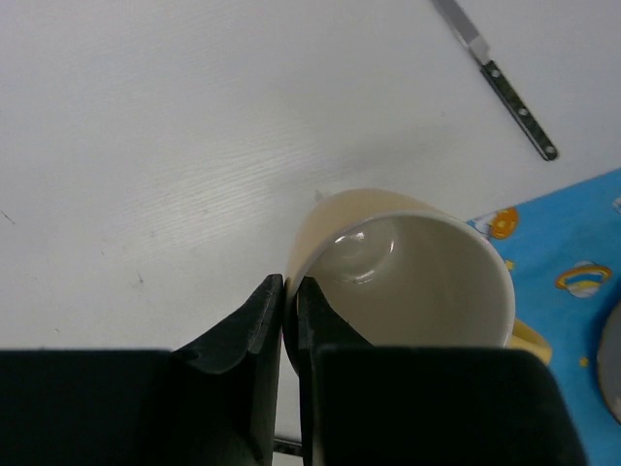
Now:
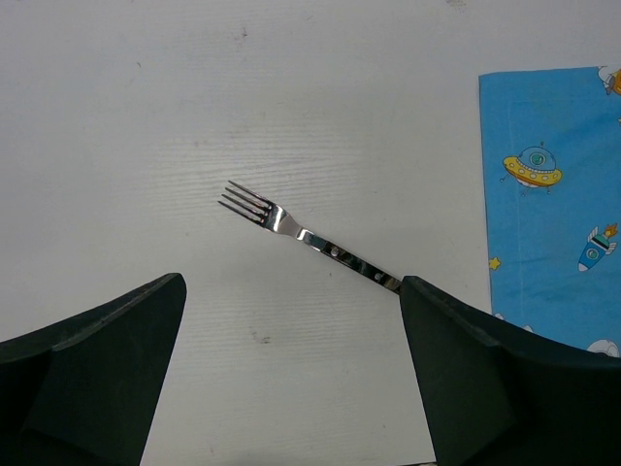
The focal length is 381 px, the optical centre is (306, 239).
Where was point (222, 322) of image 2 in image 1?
out of view
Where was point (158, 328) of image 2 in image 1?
on the gripper
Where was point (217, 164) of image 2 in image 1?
hidden
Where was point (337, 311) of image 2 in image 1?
out of view
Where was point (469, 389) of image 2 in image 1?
on the gripper
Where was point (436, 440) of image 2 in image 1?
on the gripper
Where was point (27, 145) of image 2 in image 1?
out of view
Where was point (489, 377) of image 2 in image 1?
on the gripper
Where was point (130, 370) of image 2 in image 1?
on the gripper
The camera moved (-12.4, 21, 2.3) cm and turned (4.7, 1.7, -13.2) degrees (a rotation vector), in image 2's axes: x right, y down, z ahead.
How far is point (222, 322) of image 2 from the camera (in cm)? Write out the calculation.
Match in image 1: out of view, so can't triangulate
Depth by eye ≈ 34.5 cm
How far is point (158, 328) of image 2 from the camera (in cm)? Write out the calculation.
Match in image 1: it moves with the camera, so can't triangulate
Depth by eye ≈ 12.4 cm
